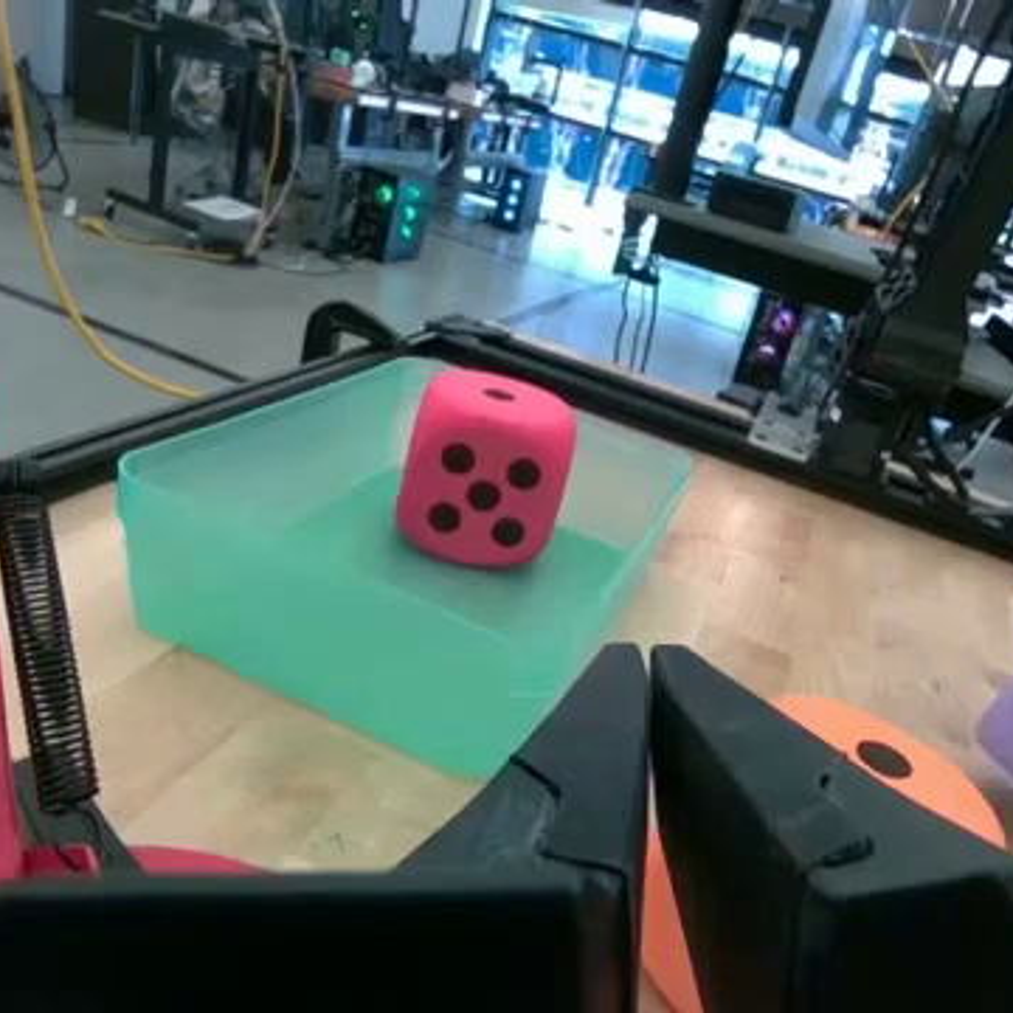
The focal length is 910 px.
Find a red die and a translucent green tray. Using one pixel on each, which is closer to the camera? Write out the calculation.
Red die: pixel (485, 468), depth ≈ 44.6 cm
Translucent green tray: pixel (260, 550), depth ≈ 32.0 cm
Compare the depths: 32.0 < 44.6
Closer to the camera: translucent green tray
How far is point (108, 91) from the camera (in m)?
4.647
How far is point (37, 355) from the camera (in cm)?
264.5
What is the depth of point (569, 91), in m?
4.275
